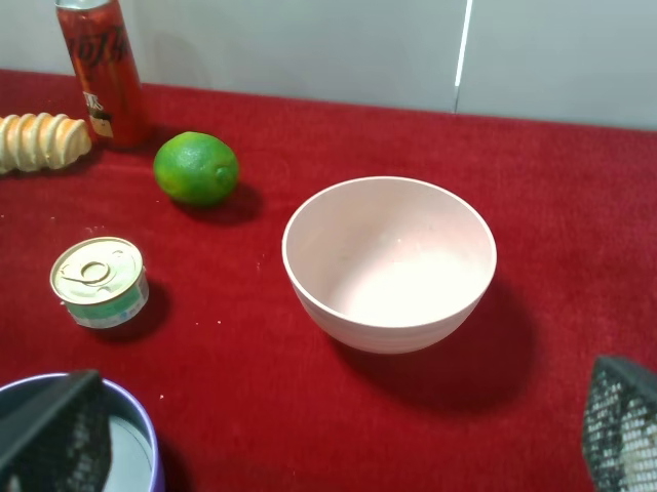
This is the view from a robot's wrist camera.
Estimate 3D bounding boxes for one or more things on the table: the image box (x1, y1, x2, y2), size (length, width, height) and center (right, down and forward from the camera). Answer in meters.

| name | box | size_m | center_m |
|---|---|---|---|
| small tin can | [50, 237, 149, 329] | [0.066, 0.062, 0.037] | [-0.172, 0.030, 0.480] |
| light pink bowl | [282, 176, 497, 354] | [0.144, 0.142, 0.072] | [0.042, 0.024, 0.458] |

